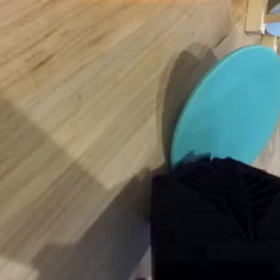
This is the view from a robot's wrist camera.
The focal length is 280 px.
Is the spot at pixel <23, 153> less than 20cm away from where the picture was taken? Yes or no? Yes
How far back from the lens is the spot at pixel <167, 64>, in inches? 6.7in
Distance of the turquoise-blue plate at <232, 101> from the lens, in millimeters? 195mm
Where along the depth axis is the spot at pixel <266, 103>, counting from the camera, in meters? 0.221m
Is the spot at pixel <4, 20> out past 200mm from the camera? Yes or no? No
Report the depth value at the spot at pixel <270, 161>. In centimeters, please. 45.7cm
